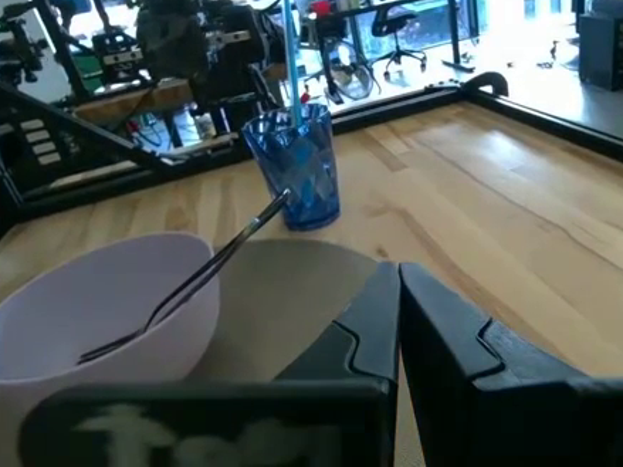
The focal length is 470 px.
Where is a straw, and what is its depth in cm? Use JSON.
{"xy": [290, 54], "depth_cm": 45.0}
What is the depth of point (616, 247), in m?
0.361
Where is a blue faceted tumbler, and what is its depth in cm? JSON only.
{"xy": [290, 146], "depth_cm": 43.4}
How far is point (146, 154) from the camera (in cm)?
68.4
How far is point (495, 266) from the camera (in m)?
0.371
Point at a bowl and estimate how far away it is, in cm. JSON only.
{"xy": [88, 303], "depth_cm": 34.7}
